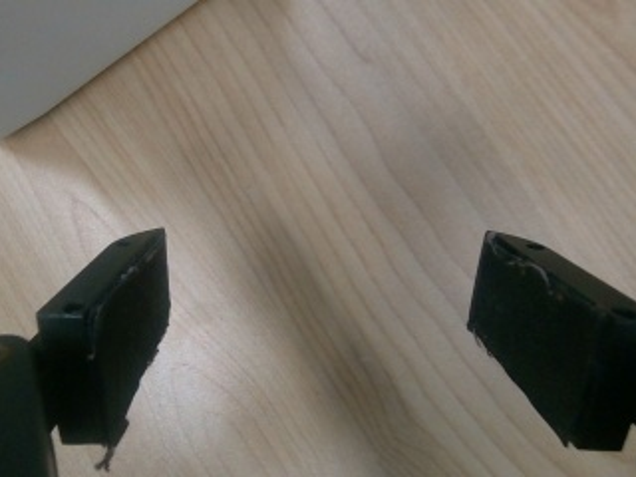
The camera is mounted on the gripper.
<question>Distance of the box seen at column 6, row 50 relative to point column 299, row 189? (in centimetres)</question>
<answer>Around 10.7 cm.</answer>
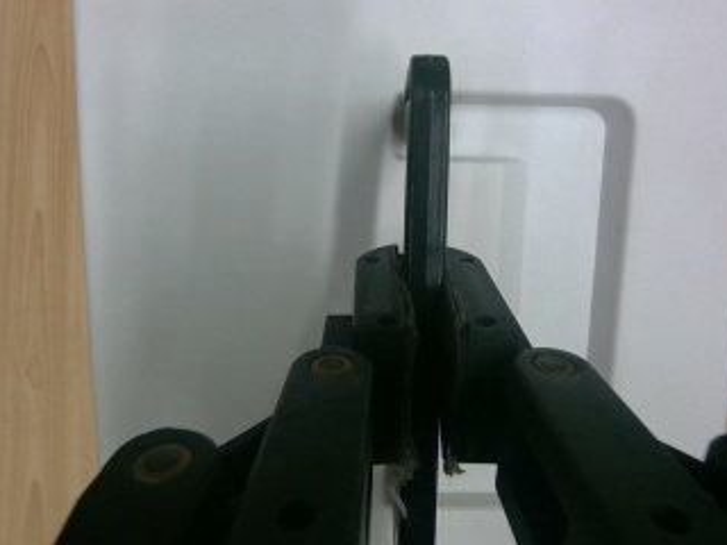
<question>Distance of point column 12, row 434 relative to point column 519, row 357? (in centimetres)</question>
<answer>Around 36.7 cm.</answer>
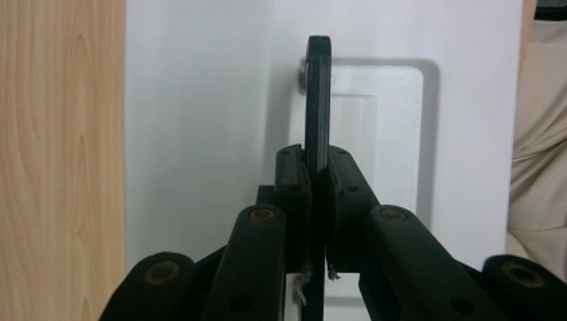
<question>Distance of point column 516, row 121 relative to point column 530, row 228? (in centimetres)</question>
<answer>Around 11.5 cm.</answer>
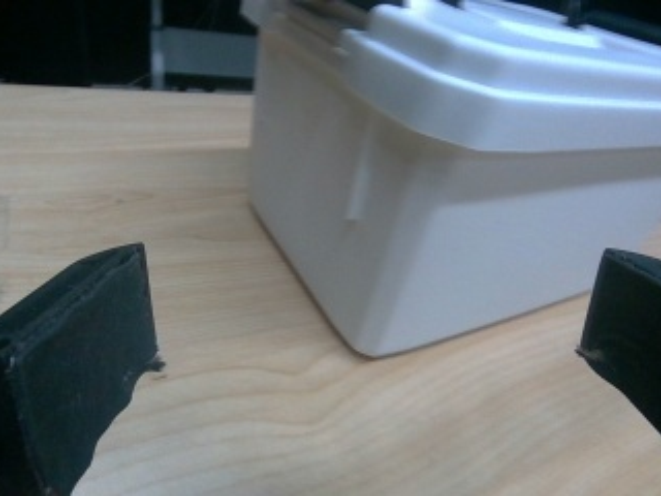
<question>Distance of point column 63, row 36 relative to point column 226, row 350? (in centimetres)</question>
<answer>Around 167.3 cm.</answer>
